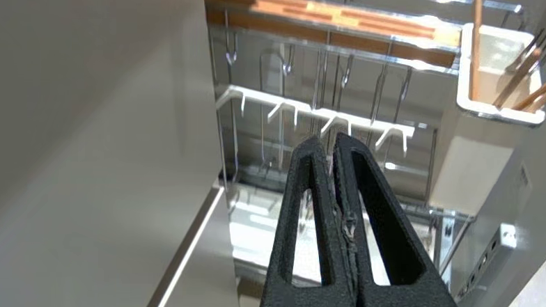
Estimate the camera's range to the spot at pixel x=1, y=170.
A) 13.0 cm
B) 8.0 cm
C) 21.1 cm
C

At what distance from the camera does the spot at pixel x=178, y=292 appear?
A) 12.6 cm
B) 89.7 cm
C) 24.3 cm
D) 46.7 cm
D

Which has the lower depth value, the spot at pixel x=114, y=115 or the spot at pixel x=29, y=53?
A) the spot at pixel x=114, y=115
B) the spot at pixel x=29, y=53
B

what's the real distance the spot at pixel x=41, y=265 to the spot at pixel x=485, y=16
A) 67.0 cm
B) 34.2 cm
A

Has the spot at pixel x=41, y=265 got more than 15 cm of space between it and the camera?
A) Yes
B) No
A

